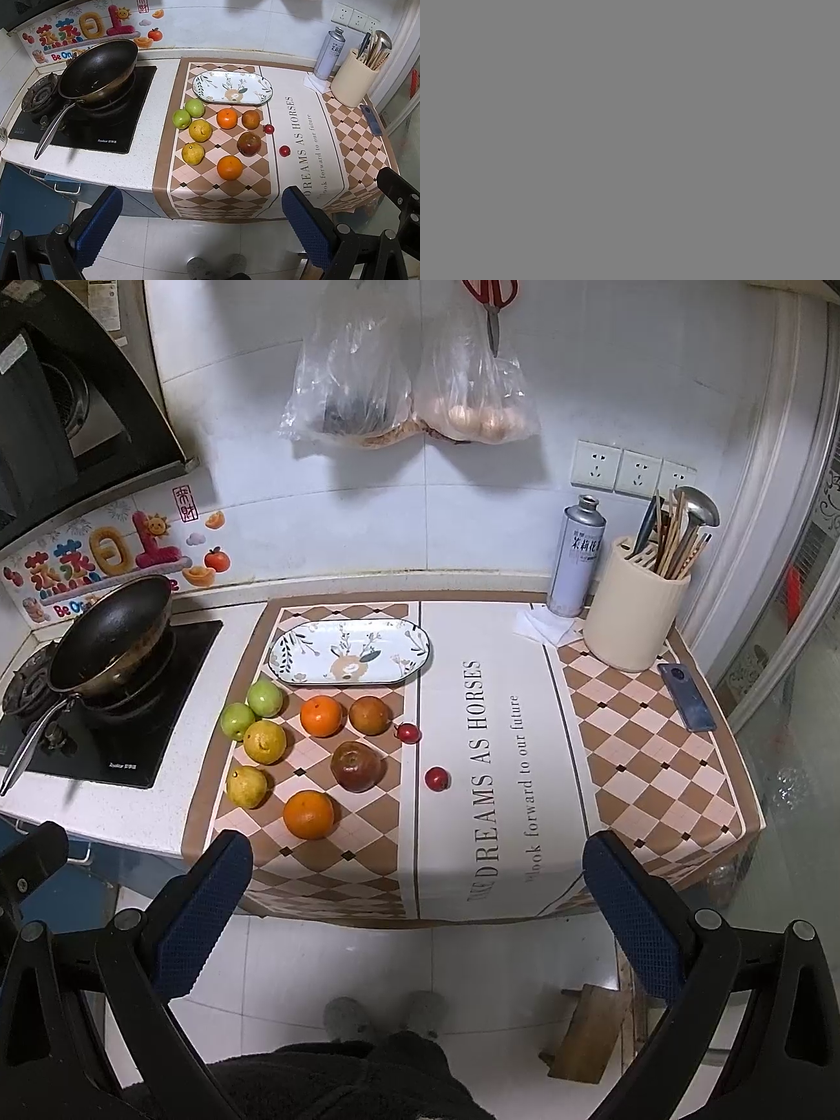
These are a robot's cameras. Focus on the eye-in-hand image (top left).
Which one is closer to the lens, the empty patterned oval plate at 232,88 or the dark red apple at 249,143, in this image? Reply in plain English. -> Should be the dark red apple.
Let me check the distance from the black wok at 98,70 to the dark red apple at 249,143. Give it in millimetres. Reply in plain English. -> About 617 millimetres apart.
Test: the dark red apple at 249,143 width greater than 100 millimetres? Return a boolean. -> false
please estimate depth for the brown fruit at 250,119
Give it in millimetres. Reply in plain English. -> Roughly 548 millimetres.
